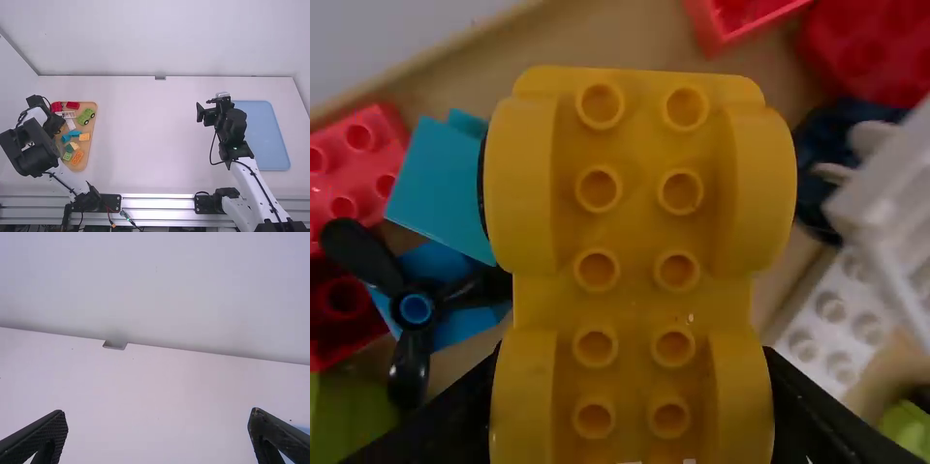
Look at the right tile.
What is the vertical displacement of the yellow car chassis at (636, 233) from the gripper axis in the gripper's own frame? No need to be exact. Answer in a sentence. In the wrist view, the vertical jog that puts the tool tip in line with the yellow car chassis at (636, 233) is 0.04 metres up.
